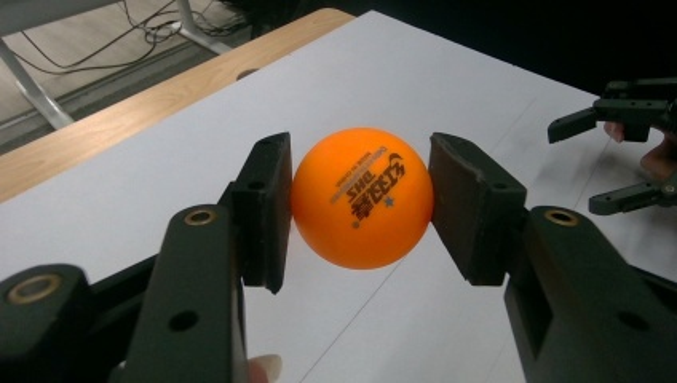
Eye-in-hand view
Q: Which one's further back, the spot at pixel [296, 315] or the spot at pixel [53, 91]?
A: spot at pixel [53, 91]
Q: Measure how far the spot at pixel [489, 136] and the spot at pixel [296, 315] are from each other. In cm, please. Roughly is fine. Just the number.
A: 29
Q: For this image, determine the depth of the spot at pixel [157, 47]. In cm, please. Roughly is fine. Just the number.
A: 183
Q: Which is farther from the spot the photo was taken from, the spot at pixel [184, 125] or the spot at pixel [130, 195]?
A: spot at pixel [184, 125]
Q: depth from camera for the spot at pixel [489, 136]
In cm, please. Roughly is fine. Just the number.
A: 39
Q: How far into the scene is the spot at pixel [358, 217], counting from the camera in cm? Roughly is fine. Just the number.
A: 10
Q: what is distance between the spot at pixel [358, 217] and the spot at pixel [130, 195]
In cm, please. Roughly is fine. Just the number.
A: 29
Q: Measure how far the spot at pixel [53, 91] and the spot at pixel [157, 47] are from each other. In cm, please. Roughly is fine. Just the number.
A: 54
